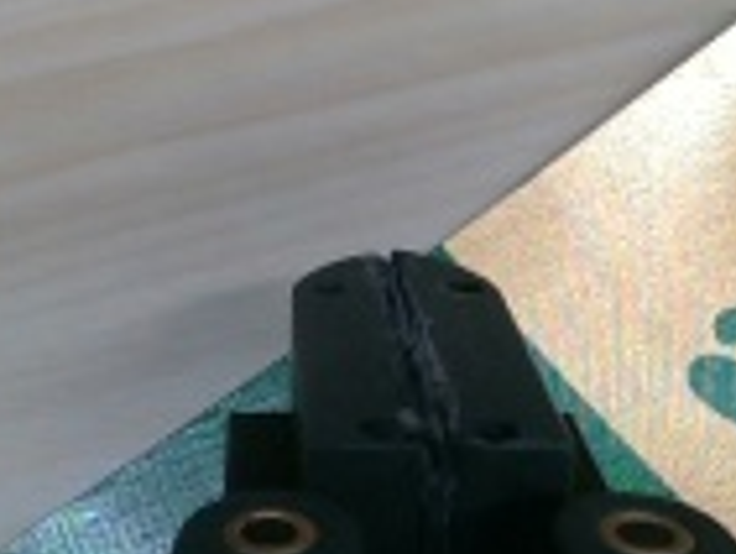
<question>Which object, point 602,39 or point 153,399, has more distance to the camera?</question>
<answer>The farther one is point 602,39.</answer>
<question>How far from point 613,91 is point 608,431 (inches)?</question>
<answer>Around 1.6in.</answer>
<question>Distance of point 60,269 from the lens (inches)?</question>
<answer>About 4.9in from the camera.</answer>
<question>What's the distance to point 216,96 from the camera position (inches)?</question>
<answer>It's roughly 5.3in from the lens.</answer>
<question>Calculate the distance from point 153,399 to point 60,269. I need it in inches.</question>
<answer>Approximately 0.8in.</answer>
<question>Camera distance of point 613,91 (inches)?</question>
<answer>Around 5.4in.</answer>
